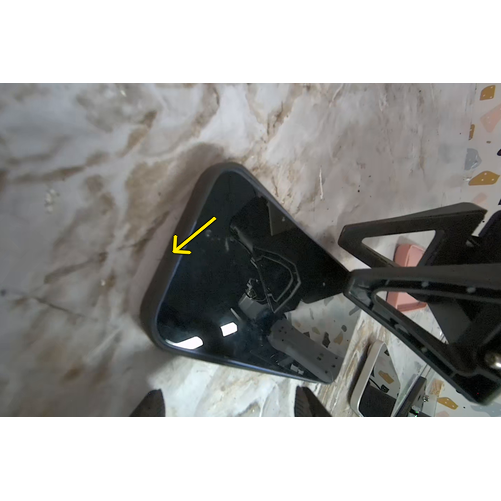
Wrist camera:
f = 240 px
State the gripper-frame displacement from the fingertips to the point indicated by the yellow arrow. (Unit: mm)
left: 20 mm; up: 52 mm; forward: 23 mm
